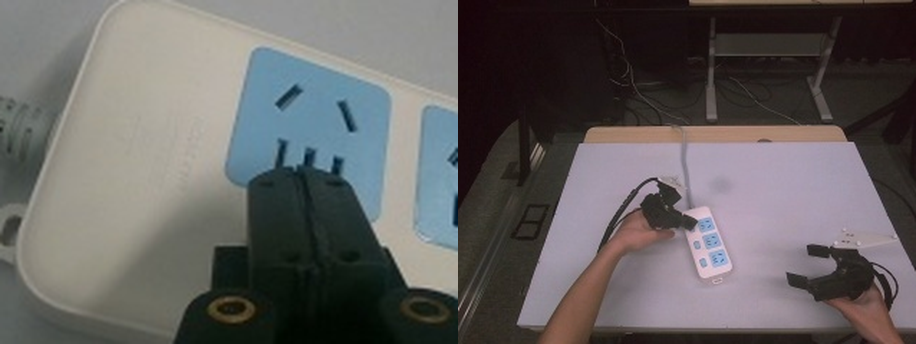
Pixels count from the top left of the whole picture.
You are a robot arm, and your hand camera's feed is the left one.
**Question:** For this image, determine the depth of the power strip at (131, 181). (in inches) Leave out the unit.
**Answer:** 4.4

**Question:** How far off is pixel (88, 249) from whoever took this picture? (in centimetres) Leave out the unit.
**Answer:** 10.5

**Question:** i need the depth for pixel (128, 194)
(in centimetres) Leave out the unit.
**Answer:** 11.1

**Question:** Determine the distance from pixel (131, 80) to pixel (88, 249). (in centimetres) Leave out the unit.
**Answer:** 3.7

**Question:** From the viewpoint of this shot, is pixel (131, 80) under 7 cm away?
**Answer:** no

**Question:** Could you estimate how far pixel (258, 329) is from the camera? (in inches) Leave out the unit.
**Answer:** 2.7

